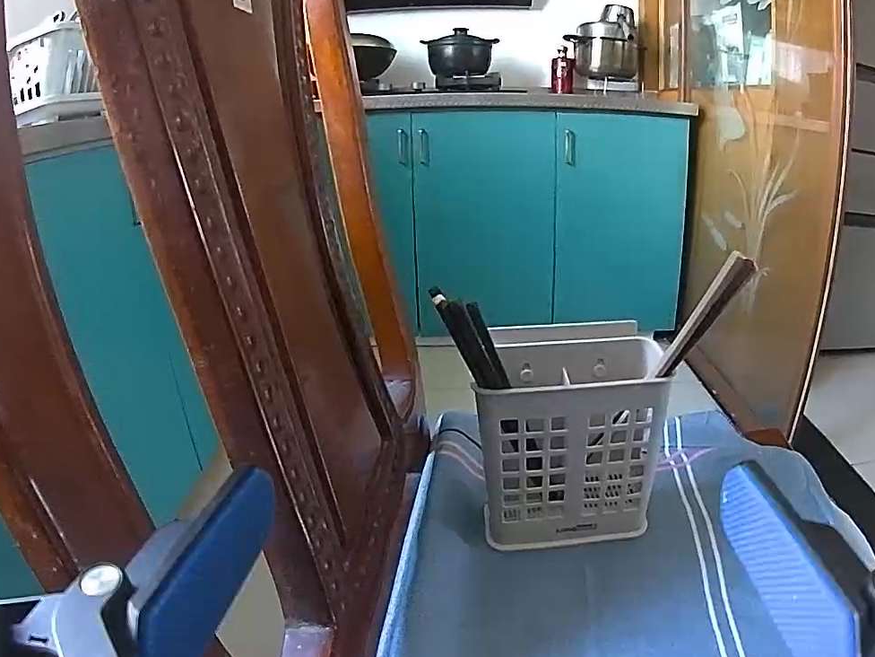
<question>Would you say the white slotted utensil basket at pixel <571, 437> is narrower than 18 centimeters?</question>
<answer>Yes.</answer>
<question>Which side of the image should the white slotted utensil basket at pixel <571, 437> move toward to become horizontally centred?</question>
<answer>left</answer>
